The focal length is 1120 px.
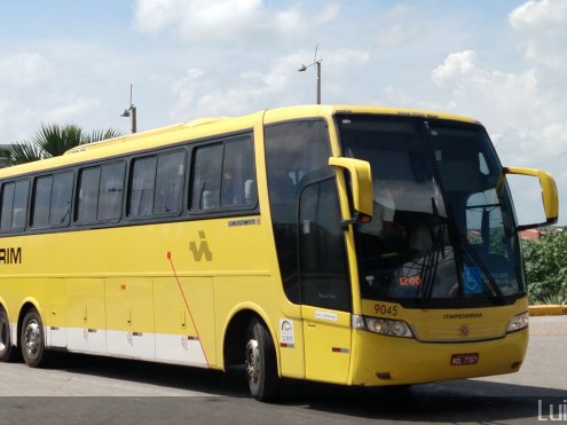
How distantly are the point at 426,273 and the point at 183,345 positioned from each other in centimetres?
395

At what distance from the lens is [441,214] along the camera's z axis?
11292 millimetres

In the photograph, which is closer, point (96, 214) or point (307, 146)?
point (307, 146)

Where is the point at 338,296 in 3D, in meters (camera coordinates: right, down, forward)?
(0.54, 0.83, 11.11)

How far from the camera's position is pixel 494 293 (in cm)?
1139

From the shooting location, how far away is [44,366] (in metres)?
17.8

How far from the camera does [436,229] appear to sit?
441 inches

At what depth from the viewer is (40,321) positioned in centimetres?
1777

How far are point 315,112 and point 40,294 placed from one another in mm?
7773

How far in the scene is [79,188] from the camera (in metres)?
16.7

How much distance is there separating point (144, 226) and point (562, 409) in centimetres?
604

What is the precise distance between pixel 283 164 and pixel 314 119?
670 mm

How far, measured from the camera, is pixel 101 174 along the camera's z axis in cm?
1614

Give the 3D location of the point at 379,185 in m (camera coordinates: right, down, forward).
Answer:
(0.96, -0.28, 11.23)

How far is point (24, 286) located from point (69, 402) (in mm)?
6060

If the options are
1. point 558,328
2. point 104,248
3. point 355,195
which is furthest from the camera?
point 558,328

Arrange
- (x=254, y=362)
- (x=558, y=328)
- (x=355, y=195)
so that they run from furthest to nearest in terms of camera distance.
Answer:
(x=558, y=328) → (x=254, y=362) → (x=355, y=195)

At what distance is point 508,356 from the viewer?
11531mm

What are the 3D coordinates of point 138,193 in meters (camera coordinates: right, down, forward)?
(-1.95, -0.26, 15.01)

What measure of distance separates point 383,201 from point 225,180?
8.39 feet

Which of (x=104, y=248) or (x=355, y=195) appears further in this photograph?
(x=104, y=248)

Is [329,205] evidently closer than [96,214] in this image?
Yes

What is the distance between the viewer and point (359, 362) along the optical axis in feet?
35.4
